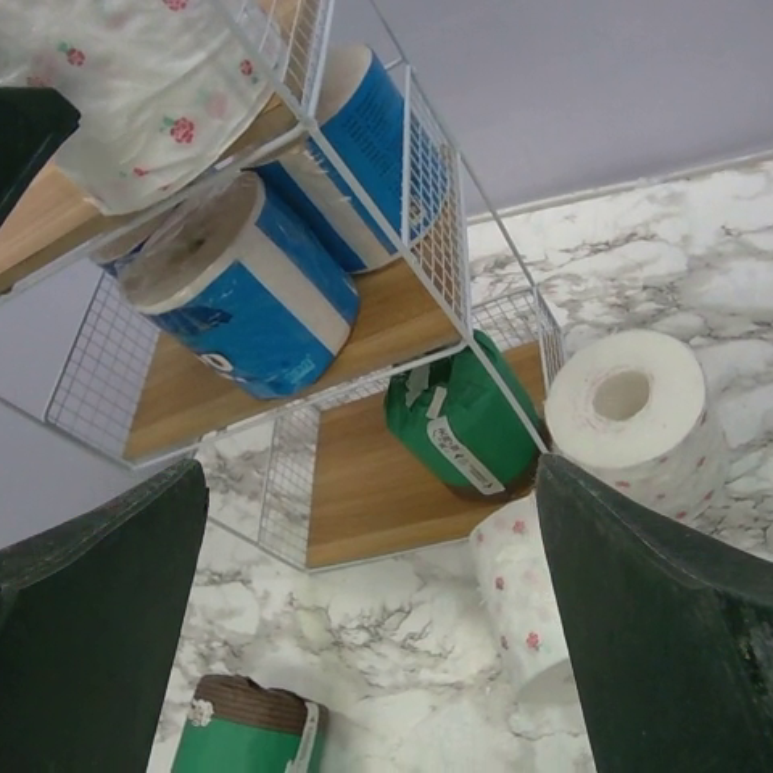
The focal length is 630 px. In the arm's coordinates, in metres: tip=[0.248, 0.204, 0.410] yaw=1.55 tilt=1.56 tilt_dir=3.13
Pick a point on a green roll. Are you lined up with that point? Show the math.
Green roll: pixel (448, 411)
Going straight down, the gripper lands at: (696, 741)
Error right in the image ~ -0.094 m
Error up in the image ~ 0.216 m
Image right, in the arm's axes = (cos(yaw), sin(yaw)) = (cos(1.55), sin(1.55)) = (0.021, 1.000)
Image up, in the arm's axes = (-sin(yaw), cos(yaw)) = (-1.000, 0.021)
Move = error right * image right + error up * image up = -0.094 * (0.021, 1.000) + 0.216 * (-1.000, 0.021) = (-0.218, -0.089) m
New position = tip + move = (0.248, 0.204) + (-0.218, -0.089) = (0.030, 0.115) m
Length of the move = sqrt((-0.218)**2 + (-0.089)**2) = 0.235 m
Lined up (within 0.02 m)? 0.235 >= 0.02, so no
